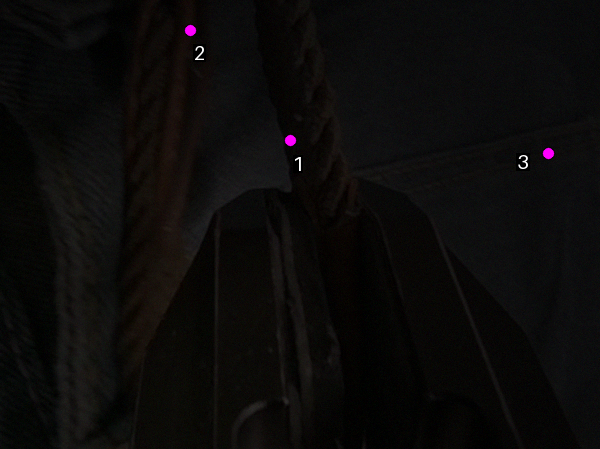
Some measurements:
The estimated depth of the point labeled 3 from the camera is 246 mm.
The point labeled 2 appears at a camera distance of 93 mm.
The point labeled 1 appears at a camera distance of 84 mm.
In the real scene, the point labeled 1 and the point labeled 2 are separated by 25 mm, point to point.
